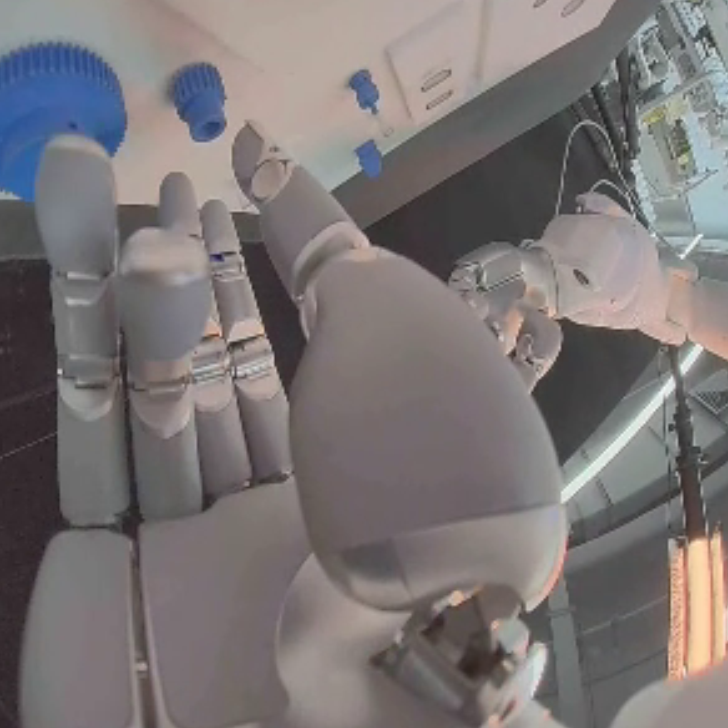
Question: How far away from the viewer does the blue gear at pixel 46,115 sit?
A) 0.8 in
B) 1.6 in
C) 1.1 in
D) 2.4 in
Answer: D

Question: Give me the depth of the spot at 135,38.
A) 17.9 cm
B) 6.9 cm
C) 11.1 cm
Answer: B

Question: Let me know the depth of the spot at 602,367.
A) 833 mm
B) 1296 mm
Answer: B

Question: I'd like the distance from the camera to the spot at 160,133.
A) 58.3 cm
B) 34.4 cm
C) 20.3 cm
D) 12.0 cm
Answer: D

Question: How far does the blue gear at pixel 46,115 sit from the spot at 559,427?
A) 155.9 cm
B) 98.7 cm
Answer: A

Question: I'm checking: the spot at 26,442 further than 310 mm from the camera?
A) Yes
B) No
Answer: A

